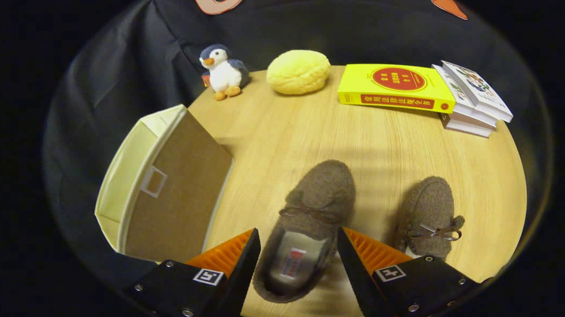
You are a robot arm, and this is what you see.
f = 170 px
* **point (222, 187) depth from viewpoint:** 32.7 cm.
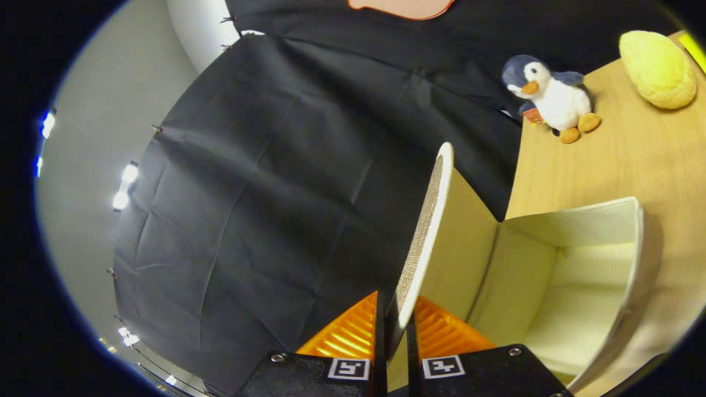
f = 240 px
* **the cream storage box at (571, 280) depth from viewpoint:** 22.0 cm.
